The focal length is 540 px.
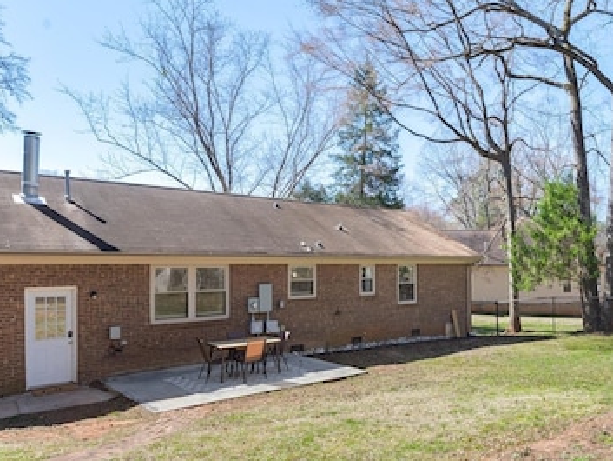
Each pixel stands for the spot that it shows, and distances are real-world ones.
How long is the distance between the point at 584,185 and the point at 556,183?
129 cm

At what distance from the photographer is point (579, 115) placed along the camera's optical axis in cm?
1650

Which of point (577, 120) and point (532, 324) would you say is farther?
point (532, 324)

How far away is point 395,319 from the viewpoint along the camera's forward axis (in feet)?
50.4

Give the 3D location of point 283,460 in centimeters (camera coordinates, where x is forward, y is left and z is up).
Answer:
(556, 21, -235)

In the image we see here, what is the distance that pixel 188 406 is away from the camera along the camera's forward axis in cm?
895

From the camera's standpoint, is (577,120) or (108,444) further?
(577,120)

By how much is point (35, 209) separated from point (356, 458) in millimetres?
9213

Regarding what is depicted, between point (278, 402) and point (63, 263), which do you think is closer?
point (278, 402)

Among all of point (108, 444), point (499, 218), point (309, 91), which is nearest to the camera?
point (108, 444)

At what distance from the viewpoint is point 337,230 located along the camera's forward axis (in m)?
15.9

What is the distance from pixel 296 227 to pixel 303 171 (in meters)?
13.5

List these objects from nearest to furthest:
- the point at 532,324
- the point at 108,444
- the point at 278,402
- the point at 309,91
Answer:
the point at 108,444 < the point at 278,402 < the point at 532,324 < the point at 309,91

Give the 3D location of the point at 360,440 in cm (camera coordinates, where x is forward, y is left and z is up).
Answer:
(602, -62, -238)

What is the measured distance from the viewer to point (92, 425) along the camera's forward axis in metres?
8.31

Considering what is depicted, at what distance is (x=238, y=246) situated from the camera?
12.9 m

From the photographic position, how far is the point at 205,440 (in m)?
6.65

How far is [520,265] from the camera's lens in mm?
15902

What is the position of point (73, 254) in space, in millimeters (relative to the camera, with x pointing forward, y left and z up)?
(10717, 4078, -472)

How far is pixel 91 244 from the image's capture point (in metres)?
11.1

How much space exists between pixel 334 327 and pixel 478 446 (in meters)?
8.90

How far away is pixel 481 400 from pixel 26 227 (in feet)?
28.8

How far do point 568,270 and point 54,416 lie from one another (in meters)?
13.5
